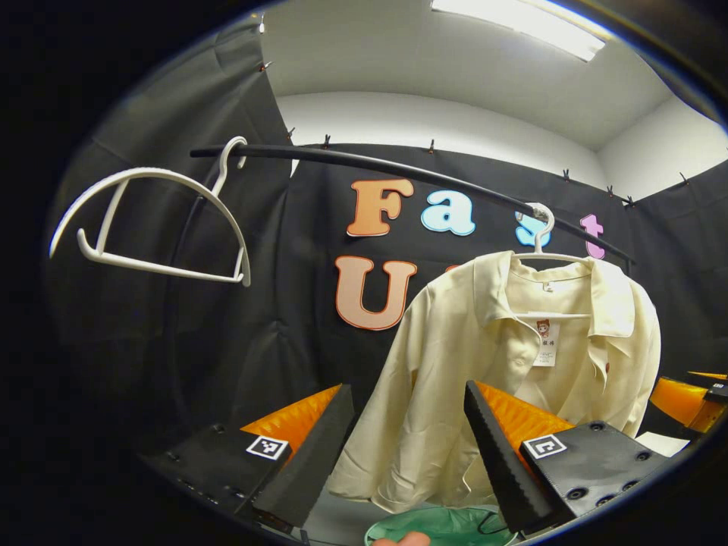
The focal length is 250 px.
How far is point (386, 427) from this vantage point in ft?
1.020

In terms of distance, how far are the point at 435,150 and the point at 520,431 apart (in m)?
1.240

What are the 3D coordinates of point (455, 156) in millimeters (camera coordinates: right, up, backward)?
(411, 642, -981)

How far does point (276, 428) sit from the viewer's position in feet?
0.281

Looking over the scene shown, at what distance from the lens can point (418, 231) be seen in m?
0.905

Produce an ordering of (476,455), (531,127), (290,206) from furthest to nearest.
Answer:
1. (531,127)
2. (290,206)
3. (476,455)

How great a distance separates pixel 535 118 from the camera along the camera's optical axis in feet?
4.408

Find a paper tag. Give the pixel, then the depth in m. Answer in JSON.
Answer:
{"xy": [546, 343], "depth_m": 0.240}

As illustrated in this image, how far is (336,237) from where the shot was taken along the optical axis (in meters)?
0.997

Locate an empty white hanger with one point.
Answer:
(152,220)

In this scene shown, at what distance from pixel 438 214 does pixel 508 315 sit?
753mm

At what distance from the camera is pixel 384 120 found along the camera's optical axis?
144.3 centimetres

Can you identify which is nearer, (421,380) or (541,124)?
(421,380)

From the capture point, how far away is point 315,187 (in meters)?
1.071

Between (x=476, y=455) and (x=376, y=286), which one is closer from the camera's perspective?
(x=476, y=455)

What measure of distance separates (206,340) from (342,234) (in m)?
0.690

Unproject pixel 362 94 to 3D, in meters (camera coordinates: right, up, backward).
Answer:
(-0.107, 1.672, -1.497)

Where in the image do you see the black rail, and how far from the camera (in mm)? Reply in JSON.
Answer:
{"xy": [409, 173], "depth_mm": 273}

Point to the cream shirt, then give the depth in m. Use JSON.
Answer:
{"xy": [523, 364], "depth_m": 0.211}

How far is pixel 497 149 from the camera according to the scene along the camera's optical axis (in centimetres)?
138.5

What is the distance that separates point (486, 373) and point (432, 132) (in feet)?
5.818

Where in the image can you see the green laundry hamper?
[447, 525]
